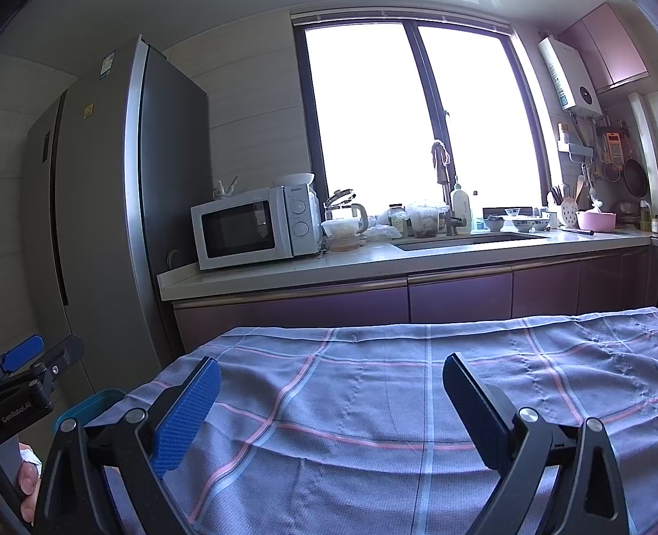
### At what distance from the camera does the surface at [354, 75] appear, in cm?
roughly 126 cm

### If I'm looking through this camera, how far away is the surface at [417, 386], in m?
roughly 0.30 m

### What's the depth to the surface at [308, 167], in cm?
roughly 126 cm

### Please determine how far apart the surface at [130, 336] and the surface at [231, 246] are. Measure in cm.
roughly 49 cm

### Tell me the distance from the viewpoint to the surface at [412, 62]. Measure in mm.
roughly 1216 mm

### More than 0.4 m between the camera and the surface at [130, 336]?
yep

